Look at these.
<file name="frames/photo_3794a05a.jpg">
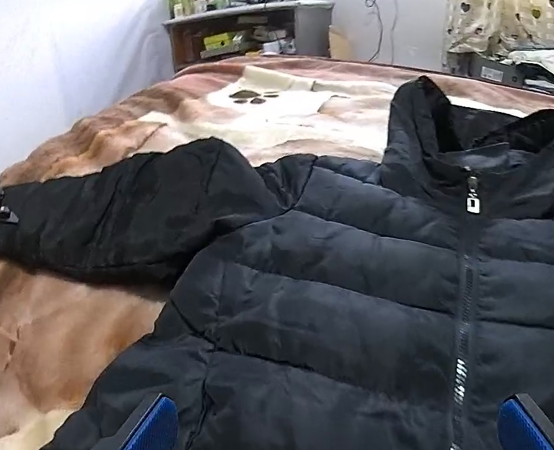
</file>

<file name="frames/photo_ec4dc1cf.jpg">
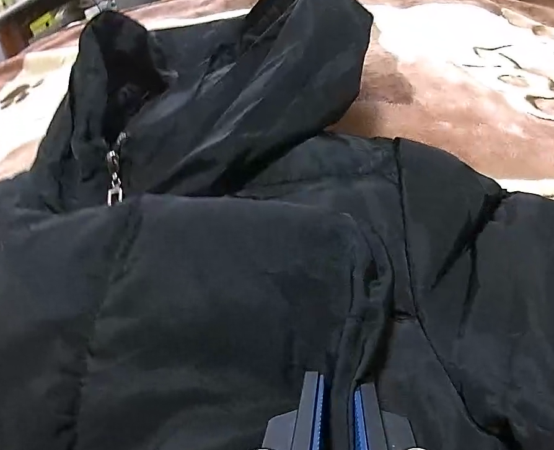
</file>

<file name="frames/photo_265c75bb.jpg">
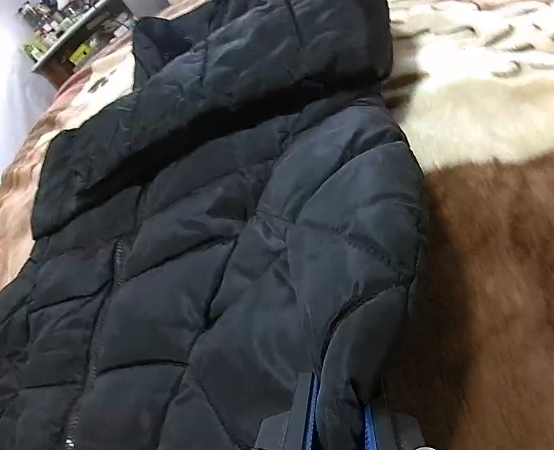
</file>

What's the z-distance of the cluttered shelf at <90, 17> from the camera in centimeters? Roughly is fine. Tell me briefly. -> About 163 cm from the camera.
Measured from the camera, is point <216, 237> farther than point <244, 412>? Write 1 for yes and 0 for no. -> 1
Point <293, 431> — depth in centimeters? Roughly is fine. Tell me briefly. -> 8 cm from the camera.
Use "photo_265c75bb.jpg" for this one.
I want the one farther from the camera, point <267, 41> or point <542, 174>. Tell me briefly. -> Looks like point <267, 41>.
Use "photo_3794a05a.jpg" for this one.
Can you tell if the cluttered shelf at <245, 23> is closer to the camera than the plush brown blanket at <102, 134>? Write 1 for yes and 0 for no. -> 0
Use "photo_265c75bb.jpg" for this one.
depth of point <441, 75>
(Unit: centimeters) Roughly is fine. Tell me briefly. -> That's 31 cm.
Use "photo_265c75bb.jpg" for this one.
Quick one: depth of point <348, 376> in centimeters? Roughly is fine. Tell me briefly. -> About 10 cm from the camera.
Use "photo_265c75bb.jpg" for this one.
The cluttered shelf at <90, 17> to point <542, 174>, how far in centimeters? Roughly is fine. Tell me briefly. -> Approximately 214 cm.
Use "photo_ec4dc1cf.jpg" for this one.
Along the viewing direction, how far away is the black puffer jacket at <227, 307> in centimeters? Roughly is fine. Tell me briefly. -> Approximately 13 cm.
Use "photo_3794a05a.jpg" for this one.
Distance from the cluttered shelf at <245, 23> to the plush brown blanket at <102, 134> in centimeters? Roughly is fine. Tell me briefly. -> I get 144 cm.
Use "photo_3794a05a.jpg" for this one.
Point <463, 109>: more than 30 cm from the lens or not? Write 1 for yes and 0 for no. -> 1
